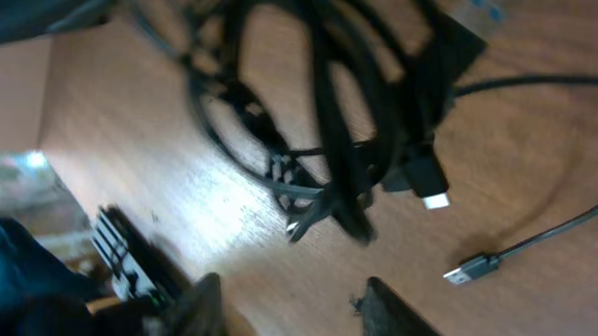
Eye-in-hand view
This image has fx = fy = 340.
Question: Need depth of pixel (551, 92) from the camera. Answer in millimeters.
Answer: About 190 mm.

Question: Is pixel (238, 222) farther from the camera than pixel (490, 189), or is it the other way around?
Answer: Pixel (238, 222).

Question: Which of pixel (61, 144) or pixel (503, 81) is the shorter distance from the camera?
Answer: Pixel (503, 81) sits closer.

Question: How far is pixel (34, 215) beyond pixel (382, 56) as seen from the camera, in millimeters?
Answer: 1887 mm behind.

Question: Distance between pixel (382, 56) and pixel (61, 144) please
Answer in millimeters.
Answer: I get 634 mm.

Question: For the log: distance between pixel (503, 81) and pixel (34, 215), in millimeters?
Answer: Approximately 2683 mm.

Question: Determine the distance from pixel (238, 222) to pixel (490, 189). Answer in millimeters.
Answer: Best guess: 228 mm.

